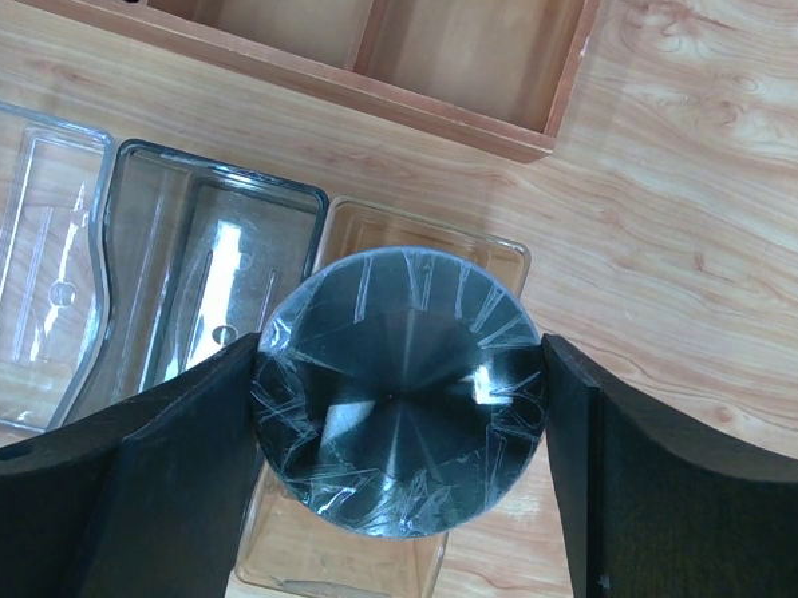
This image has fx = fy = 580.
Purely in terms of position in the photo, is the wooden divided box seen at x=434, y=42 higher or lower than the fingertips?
higher
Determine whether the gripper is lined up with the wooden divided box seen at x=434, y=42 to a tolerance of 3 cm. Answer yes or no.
yes
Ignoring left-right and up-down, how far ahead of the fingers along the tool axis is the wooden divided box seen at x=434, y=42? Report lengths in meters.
0.181
